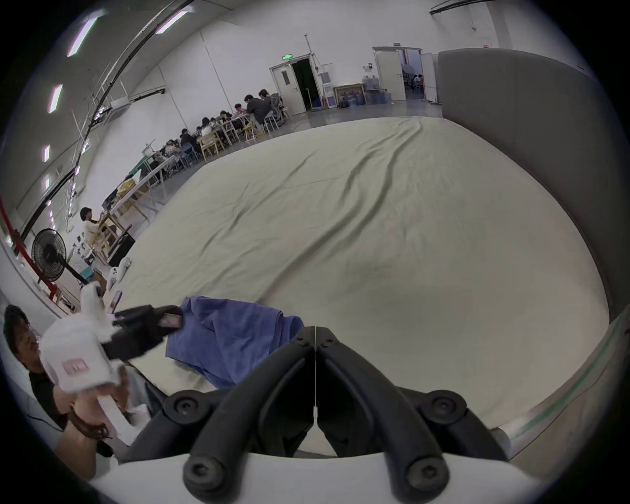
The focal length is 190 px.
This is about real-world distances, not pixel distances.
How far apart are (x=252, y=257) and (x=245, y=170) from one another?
63.2cm

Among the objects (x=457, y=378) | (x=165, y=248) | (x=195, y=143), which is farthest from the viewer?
(x=195, y=143)

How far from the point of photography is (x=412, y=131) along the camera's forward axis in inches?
27.56

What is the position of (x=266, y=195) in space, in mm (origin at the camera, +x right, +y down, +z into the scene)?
(-155, -181, 567)

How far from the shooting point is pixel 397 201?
0.394 meters

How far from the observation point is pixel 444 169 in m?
0.444

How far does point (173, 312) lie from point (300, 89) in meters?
7.629

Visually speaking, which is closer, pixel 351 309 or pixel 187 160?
pixel 351 309

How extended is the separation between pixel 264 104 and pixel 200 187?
13.943 feet

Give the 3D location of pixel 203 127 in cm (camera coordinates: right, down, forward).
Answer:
(-305.0, -344.6, 378.1)

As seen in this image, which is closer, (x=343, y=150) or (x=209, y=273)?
(x=209, y=273)

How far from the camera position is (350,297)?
280 mm

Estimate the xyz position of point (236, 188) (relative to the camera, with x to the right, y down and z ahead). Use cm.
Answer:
(-31.8, -26.0, 69.0)

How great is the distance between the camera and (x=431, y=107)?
3.616 meters

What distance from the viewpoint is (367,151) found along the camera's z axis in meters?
0.613

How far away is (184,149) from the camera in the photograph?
4243 mm

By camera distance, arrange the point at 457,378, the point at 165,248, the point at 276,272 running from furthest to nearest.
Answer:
the point at 165,248, the point at 276,272, the point at 457,378

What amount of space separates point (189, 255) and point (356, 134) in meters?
0.889

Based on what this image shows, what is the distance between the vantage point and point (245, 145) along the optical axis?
13.035ft

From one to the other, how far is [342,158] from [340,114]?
16.214 feet

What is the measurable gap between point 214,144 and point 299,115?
3.077 meters

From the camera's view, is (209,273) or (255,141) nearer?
(209,273)

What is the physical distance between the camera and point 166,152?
4622mm
